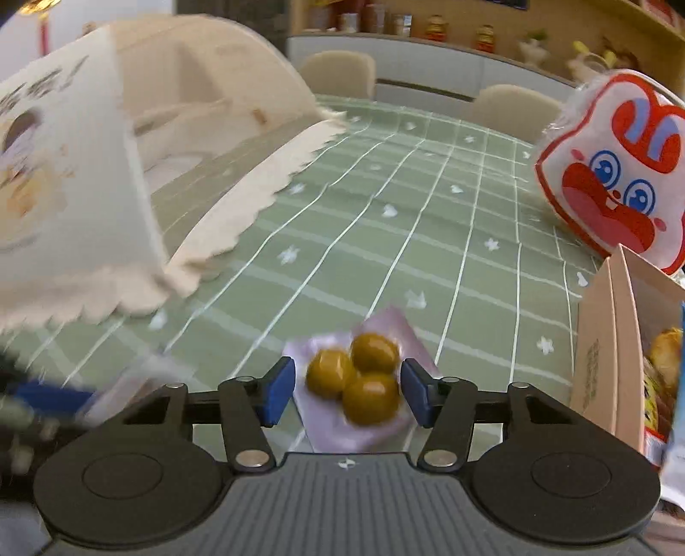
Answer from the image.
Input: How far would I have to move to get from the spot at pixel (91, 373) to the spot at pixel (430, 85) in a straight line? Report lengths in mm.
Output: 1321 millimeters.
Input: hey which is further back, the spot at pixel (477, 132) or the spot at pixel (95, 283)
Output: The spot at pixel (477, 132).
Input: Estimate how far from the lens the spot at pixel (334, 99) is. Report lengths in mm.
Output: 520 millimeters.
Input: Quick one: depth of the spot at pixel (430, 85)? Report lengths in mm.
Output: 1038 millimeters.
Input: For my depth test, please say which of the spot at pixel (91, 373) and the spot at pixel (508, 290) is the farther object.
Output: The spot at pixel (508, 290).
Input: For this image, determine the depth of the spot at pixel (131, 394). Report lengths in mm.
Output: 147 millimeters.
